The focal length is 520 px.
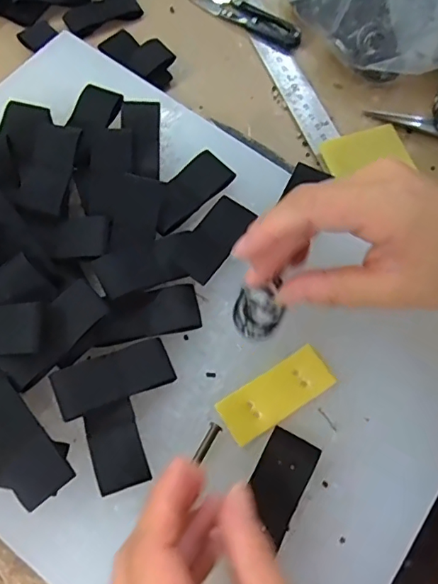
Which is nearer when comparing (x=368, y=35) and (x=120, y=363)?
(x=120, y=363)

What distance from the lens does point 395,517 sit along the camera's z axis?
261 mm

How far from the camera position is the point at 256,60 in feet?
1.36

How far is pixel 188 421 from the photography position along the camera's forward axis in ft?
0.88

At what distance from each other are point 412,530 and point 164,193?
223mm

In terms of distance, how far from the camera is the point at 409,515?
0.863 feet

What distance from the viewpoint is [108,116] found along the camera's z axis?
329 mm

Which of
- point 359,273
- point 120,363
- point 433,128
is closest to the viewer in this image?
point 359,273

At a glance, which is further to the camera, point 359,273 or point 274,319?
point 274,319

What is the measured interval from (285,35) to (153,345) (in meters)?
0.29

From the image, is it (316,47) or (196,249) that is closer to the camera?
(196,249)

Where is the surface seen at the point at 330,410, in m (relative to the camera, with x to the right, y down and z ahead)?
(0.059, 0.063, 0.274)

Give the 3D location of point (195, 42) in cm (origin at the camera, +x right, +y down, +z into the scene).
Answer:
(-1.9, -20.1, 41.2)

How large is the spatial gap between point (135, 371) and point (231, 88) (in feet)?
0.81

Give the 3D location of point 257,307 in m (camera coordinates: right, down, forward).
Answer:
(0.020, 0.008, 0.271)

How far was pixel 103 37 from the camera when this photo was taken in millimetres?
404

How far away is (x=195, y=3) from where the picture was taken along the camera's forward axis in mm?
434

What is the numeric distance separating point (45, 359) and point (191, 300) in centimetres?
8.2

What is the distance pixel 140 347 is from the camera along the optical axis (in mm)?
276

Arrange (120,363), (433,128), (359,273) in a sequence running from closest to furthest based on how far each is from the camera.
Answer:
1. (359,273)
2. (120,363)
3. (433,128)

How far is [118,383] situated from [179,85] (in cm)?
25.1

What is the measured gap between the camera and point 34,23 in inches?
16.19

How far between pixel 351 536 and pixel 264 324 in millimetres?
111
